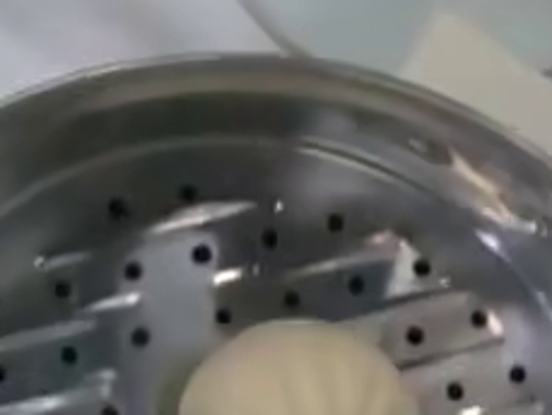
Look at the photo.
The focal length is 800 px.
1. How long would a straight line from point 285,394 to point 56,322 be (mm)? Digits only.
85
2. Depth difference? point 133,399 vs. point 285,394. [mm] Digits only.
39
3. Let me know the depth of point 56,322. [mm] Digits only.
264
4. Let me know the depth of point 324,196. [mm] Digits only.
269
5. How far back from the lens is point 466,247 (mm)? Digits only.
265
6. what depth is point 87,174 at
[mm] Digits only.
259
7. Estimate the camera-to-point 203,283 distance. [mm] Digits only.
269
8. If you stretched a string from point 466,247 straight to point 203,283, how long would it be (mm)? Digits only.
89
